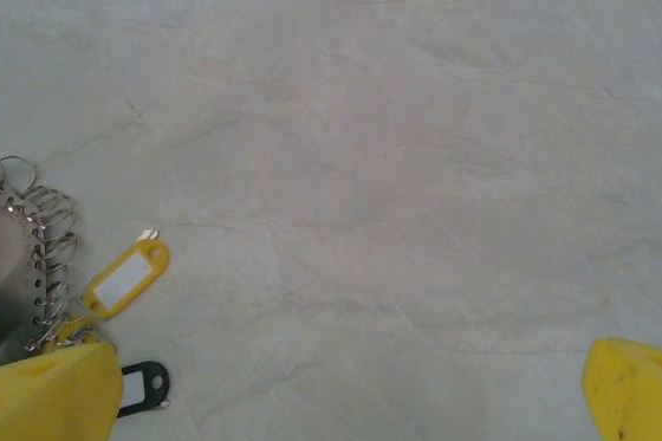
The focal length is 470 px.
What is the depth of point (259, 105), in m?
0.271
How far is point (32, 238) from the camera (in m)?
0.257
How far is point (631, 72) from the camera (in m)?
0.255
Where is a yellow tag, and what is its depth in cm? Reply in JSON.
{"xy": [124, 278], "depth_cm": 24.4}
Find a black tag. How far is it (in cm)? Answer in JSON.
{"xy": [145, 384], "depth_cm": 22.5}
